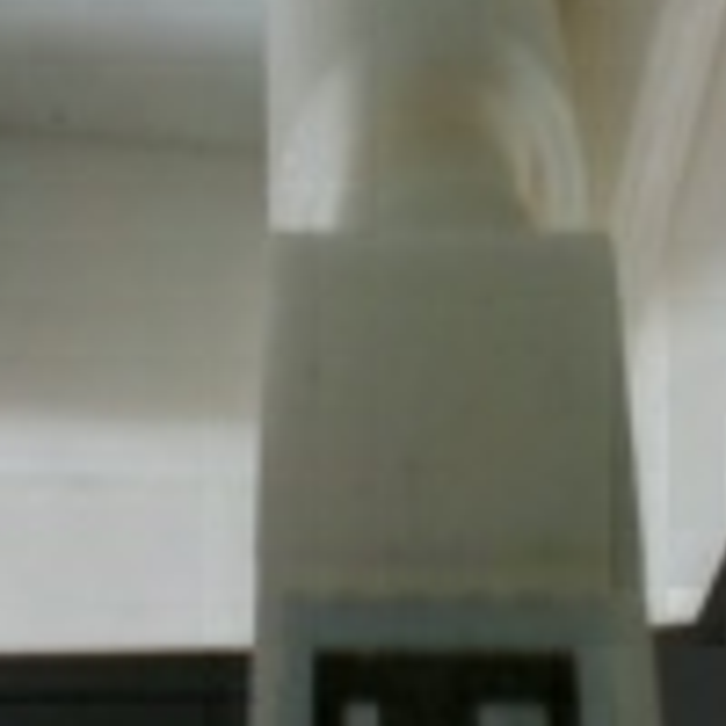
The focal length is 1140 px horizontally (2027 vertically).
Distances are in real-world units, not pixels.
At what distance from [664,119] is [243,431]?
0.052 m

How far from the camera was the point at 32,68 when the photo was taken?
14.0 centimetres

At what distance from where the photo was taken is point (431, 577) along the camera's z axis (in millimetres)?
78

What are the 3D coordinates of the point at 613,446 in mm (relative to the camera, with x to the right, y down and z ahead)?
(18, 3, 81)

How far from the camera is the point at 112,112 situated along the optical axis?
0.144 m

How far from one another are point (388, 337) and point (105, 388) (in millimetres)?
58

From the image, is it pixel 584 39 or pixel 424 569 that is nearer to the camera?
pixel 424 569

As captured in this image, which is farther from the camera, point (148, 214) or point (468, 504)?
point (148, 214)

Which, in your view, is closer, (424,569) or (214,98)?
(424,569)

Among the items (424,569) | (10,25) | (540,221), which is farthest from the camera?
(10,25)

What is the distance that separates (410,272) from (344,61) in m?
0.030

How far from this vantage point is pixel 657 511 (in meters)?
0.147

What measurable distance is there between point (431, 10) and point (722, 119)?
3.1cm

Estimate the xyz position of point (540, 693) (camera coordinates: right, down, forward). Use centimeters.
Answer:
(1.2, 1.2, 7.6)

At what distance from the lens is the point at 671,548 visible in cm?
15.2

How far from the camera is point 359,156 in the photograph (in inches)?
4.33

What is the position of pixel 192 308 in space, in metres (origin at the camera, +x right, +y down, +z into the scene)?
(-0.020, -0.004, 0.138)

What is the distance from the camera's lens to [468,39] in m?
0.110

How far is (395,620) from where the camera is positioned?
7.7 centimetres

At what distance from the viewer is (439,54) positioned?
11.0cm

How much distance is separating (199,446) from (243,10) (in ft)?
0.099

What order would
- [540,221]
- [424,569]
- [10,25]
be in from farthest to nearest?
[10,25]
[540,221]
[424,569]
